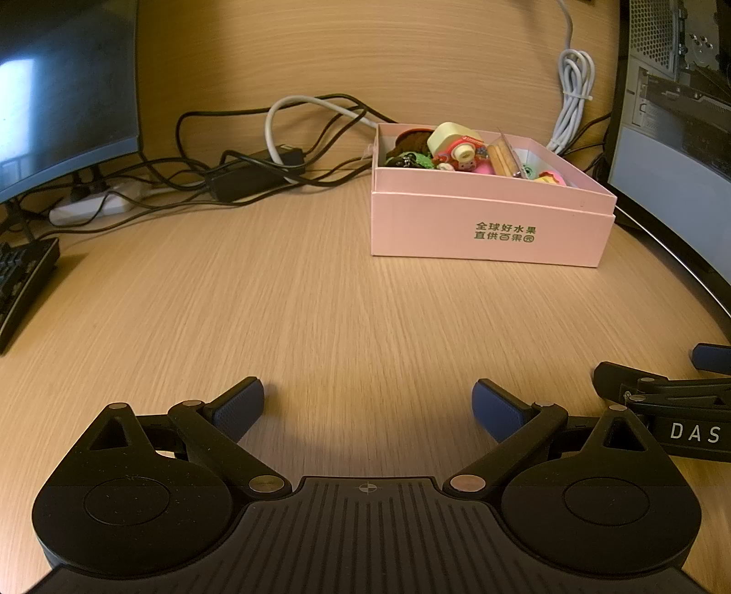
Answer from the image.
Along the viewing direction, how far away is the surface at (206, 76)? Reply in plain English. 314 millimeters from the camera.
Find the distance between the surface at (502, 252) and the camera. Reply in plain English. 233 millimeters, roughly.
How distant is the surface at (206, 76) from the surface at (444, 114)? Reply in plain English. roughly 297 millimeters
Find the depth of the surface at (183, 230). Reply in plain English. It's about 291 millimeters away.
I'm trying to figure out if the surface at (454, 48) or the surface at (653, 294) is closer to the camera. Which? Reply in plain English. The closer one is the surface at (653, 294).
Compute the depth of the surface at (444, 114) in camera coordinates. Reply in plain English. The surface at (444, 114) sits about 363 millimeters away.
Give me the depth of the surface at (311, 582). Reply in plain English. 37 millimeters from the camera.
